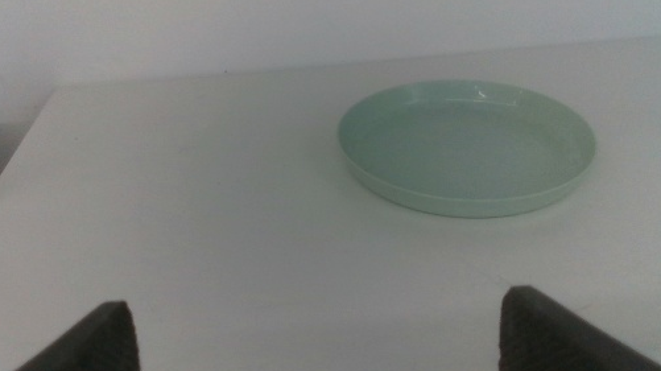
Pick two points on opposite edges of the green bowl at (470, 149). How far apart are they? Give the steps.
Real size ≈ 18.3 cm
Edge pixels: (342, 149), (594, 149)
Apparent size = 594 - 342 = 252 px
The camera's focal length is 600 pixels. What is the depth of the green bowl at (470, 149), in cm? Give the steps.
Depth = focal length * real size / apparent size = 600 * 18.3 / 252 = 43.6 cm
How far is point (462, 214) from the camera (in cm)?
39.1
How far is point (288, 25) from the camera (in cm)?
60.7
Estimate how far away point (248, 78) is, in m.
0.621
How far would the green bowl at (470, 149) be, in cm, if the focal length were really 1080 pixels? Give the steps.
Depth = focal length * real size / apparent size = 1080 * 18.3 / 252 = 78.4 cm
